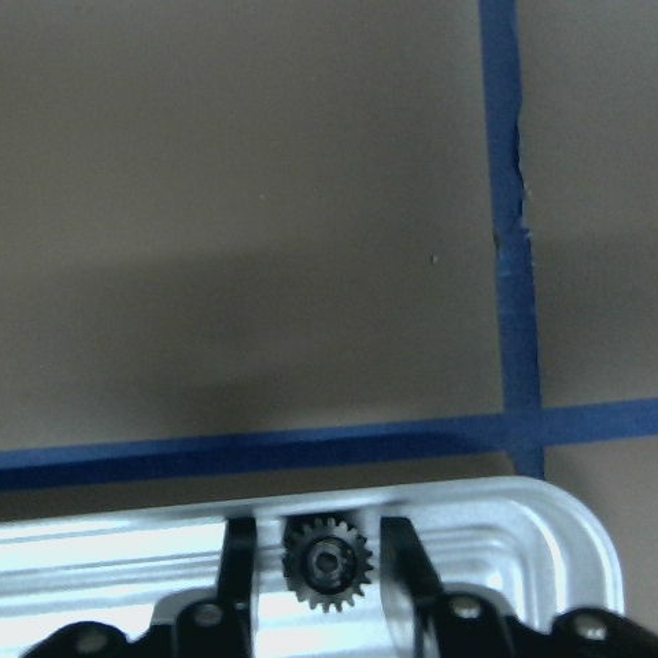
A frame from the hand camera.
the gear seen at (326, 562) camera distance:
5.8 inches.
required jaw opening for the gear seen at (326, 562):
0.8 inches.
